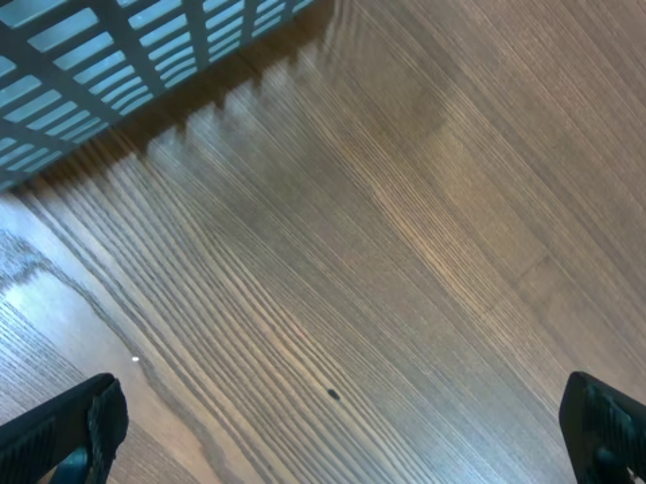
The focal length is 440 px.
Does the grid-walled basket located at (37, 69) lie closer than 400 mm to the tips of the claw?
yes
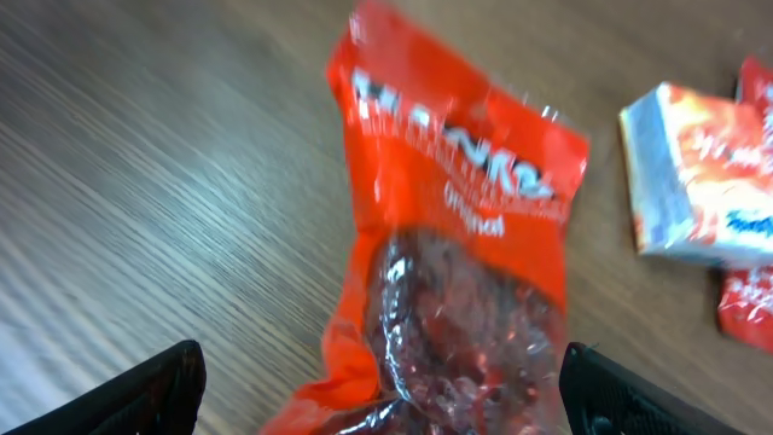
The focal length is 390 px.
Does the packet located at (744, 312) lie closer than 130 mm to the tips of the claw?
no
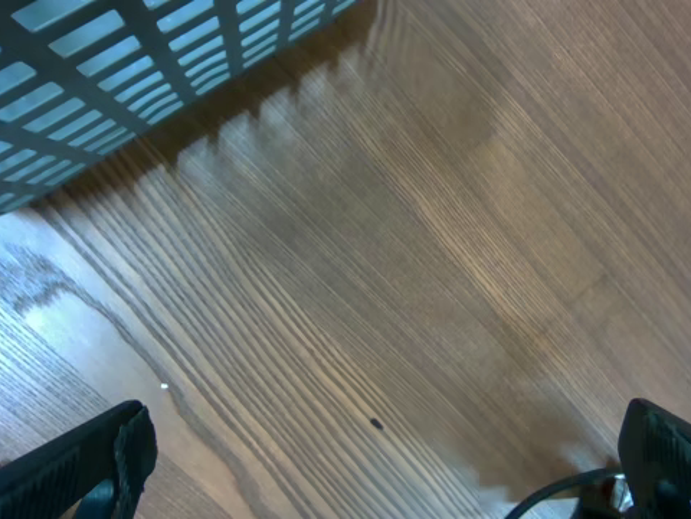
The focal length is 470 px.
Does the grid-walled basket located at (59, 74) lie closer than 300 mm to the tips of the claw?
yes
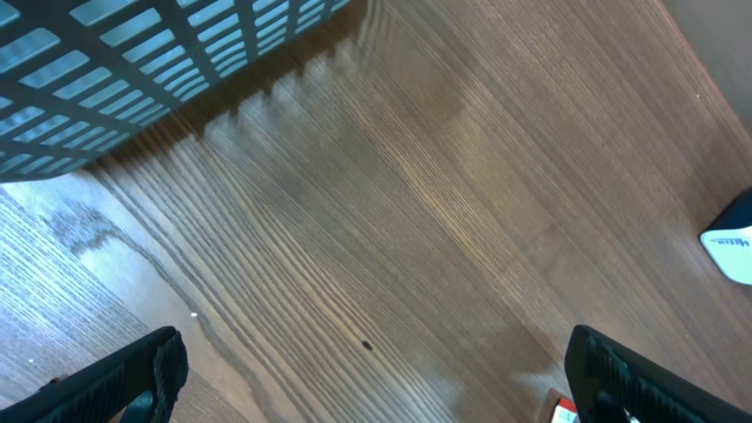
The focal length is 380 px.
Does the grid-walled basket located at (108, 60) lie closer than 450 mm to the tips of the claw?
yes
